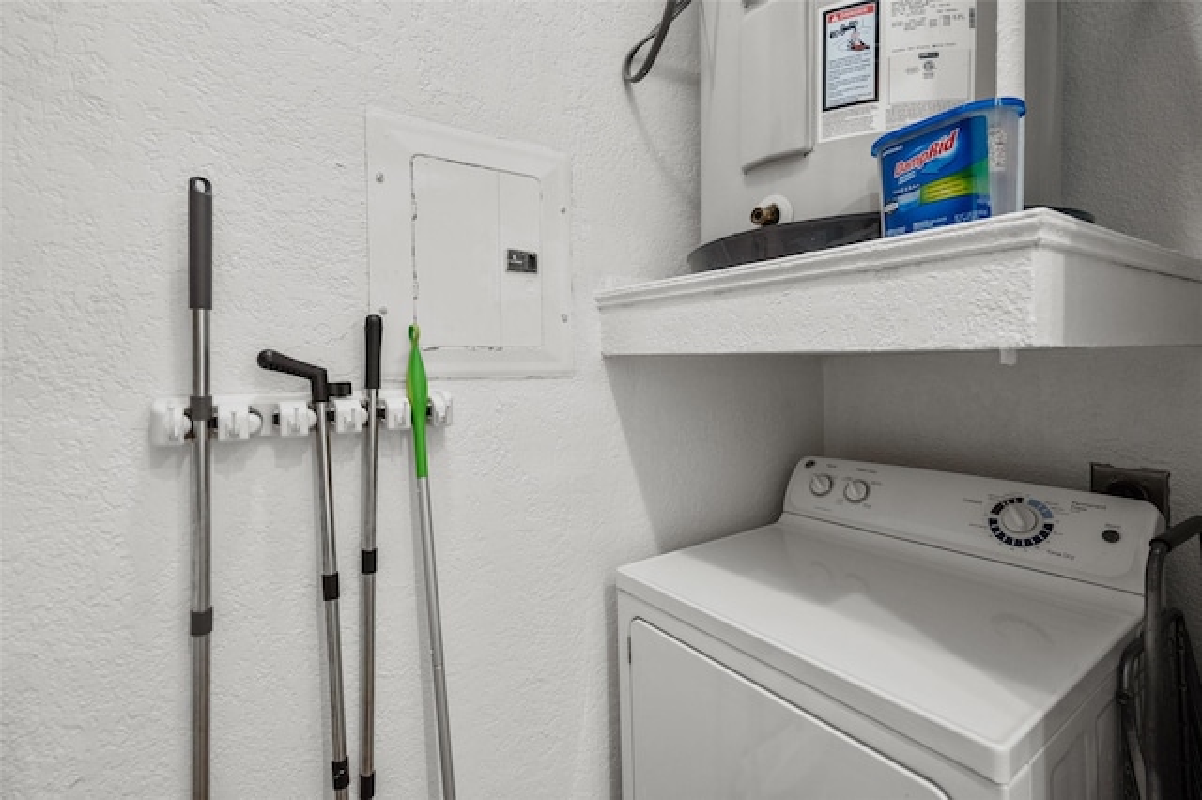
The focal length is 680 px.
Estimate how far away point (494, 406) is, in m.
1.138
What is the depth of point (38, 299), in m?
0.828
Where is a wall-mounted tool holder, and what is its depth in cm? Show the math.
Position in the image: (286, 415)
Opposite edges: (151, 423), (451, 408)
Span in pixels = sqrt((451 - 151)^2 + (423 - 408)^2) = 300 px
True span: about 41.3 cm
Depth = focal length * true span / span in pixels = 680 * 41.3 / 300 = 93.6 cm
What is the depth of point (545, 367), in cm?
118.1
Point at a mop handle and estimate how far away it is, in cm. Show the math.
Position in the image: (325, 553)
Opposite edges: (303, 361), (348, 797)
Span in pixels = sqrt((348 - 303)^2 + (797 - 361)^2) = 438 px
True span: about 61.1 cm
Depth = focal length * true span / span in pixels = 680 * 61.1 / 438 = 94.9 cm
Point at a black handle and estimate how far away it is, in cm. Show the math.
Position in the image: (200, 243)
Opposite edges: (198, 177), (200, 307)
Span in pixels = sqrt((200 - 198)^2 + (307 - 177)^2) = 130 px
True span: about 16.5 cm
Depth = focal length * true span / span in pixels = 680 * 16.5 / 130 = 86.3 cm
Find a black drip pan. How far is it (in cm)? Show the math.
Position in the image: (785, 241)
Opposite edges: (690, 260), (879, 222)
Span in pixels = sqrt((879 - 690)^2 + (260 - 222)^2) = 193 px
True span: about 28.5 cm
Depth = focal length * true span / span in pixels = 680 * 28.5 / 193 = 100.4 cm
